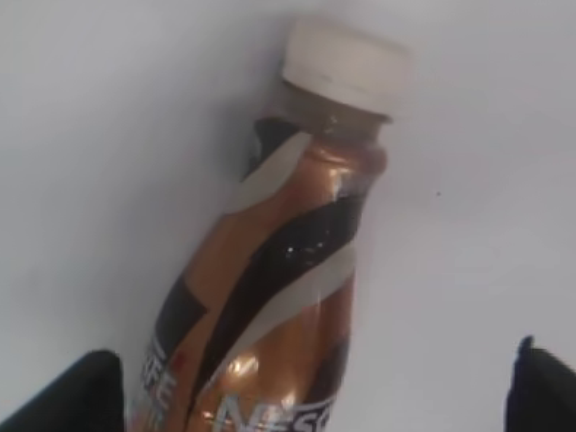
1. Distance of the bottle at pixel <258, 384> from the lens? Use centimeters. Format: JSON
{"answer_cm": 18.8}
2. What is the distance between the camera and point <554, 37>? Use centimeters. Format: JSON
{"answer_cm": 21.3}
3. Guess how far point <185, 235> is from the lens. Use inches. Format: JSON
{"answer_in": 9.1}
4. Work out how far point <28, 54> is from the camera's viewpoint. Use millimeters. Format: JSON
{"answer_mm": 210}
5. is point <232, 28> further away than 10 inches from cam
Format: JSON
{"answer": false}
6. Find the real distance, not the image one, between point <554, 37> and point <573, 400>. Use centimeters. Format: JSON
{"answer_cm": 14.5}
